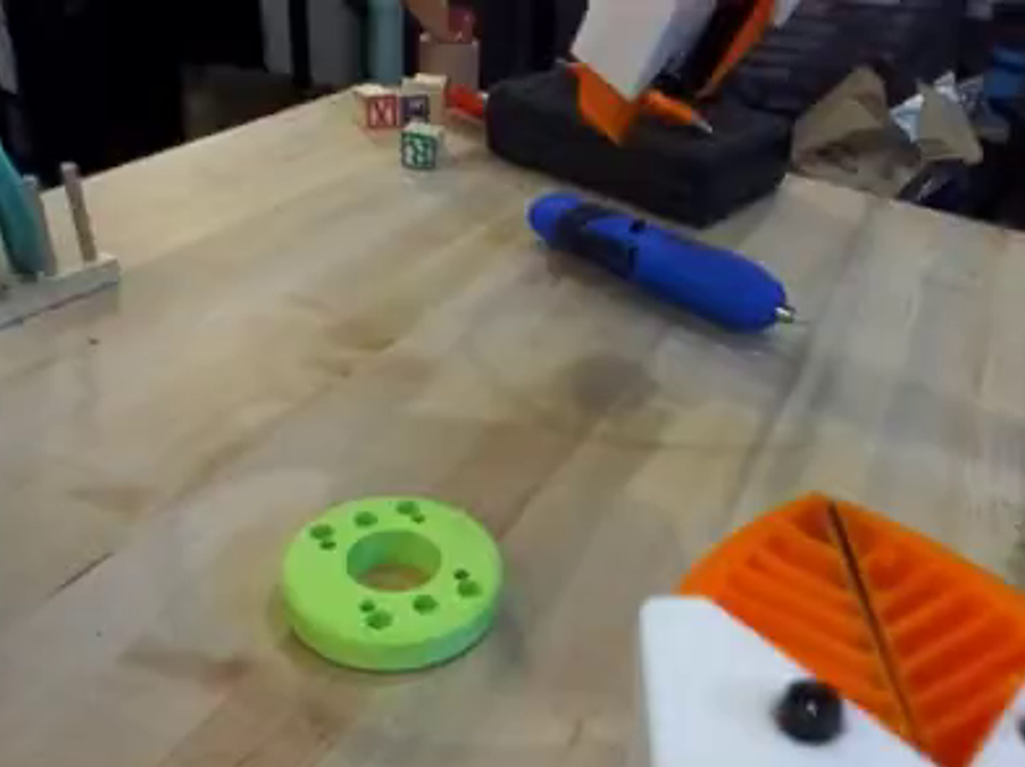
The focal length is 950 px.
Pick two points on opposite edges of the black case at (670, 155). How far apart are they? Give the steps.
True span ~ 27.4 cm
Endpoints: (486, 120), (784, 177)
Span in pixels = sqrt((784 - 486)**2 + (177 - 120)**2) = 303 px
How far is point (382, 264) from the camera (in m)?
0.654
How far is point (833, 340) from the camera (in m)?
0.649
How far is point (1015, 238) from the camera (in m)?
0.866
